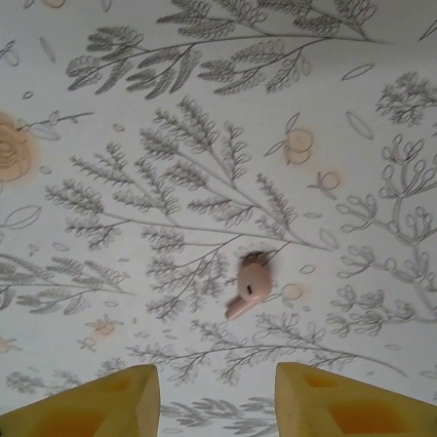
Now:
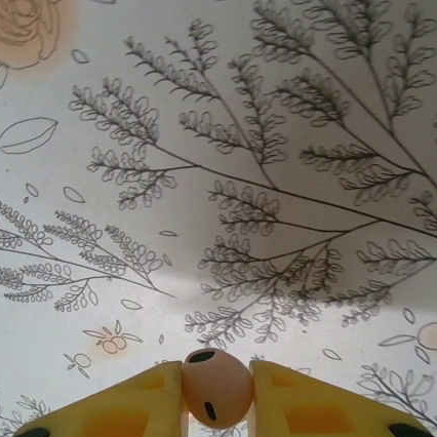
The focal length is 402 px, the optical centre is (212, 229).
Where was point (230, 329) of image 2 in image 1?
[174, 308]
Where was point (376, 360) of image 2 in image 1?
[263, 310]
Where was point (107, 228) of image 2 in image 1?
[85, 262]
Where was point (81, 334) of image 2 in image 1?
[84, 327]
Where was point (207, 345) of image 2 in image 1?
[163, 319]
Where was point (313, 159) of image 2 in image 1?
[195, 208]
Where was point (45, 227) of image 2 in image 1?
[47, 267]
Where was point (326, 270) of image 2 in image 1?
[220, 266]
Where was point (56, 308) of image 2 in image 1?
[65, 313]
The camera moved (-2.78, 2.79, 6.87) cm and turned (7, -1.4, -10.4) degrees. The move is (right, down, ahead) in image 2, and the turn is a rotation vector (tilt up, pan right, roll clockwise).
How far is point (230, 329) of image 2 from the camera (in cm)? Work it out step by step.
Same point in image 1: (174, 308)
Lens distortion: small
Without the rotation = (174, 308) rotated by (-7, 1.4, 10.4) degrees = (164, 352)
Shift in x = 164 − 230 = -66 px
Pixels from centre = 164 − 212 = -48 px
Depth = (focal length × move right − pixels from centre × move ahead) / shift = (402 × (-2.78) − (-48) × 6.87) / (-66) = (-1117.56 − (-329.76)) / (-66) = -787.8 / (-66) = 11.9 cm
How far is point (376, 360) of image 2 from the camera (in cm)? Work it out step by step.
Same point in image 1: (263, 310)
Lens distortion: small
Without the rotation = (263, 310) rotated by (-7, 1.4, 10.4) degrees = (254, 372)
Shift in x = 254 − 376 = -122 px
Pixels from centre = 254 − 212 = 42 px
Depth = (focal length × move right − pixels from centre × move ahead) / shift = (402 × (-2.78) − 42 × 6.87) / (-122) = (-1117.56 − 288.54) / (-122) = -1406.1 / (-122) = 11.5 cm
